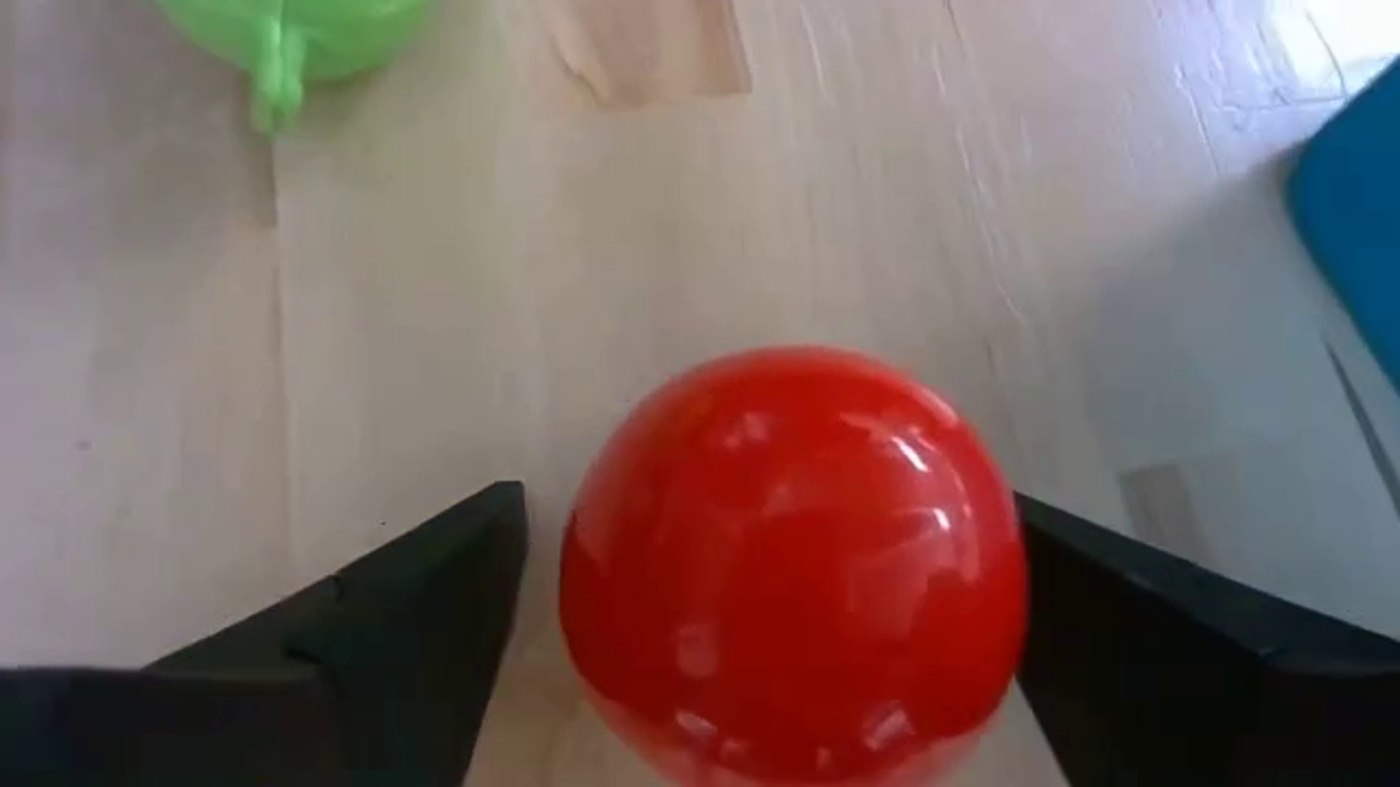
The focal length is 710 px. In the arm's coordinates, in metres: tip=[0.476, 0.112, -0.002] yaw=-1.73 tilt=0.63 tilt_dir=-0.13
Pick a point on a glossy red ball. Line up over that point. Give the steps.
Glossy red ball: at (792, 556)
Where the gripper would land: (763, 513)
Offset right in the image ≈ 0.000 m
Offset up in the image ≈ -0.008 m
Image right, in the arm's axes = (cos(yaw), sin(yaw)) = (cos(-1.73), sin(-1.73)) = (-0.159, -0.987)
Image up, in the arm's axes = (-sin(yaw), cos(yaw)) = (0.987, -0.159)
Move = offset right · image right + offset up · image up = 0.000 · (-0.159, -0.987) + (-0.008) · (0.987, -0.159) = (-0.008, 0.001) m
Target = tip + move = (0.476, 0.112) + (-0.008, 0.001) = (0.468, 0.113) m
Length of the move = √((-0.008)² + 0.001²) = 0.008 m
Already lined up (within 0.02 m)? 0.008 < 0.02, so yes
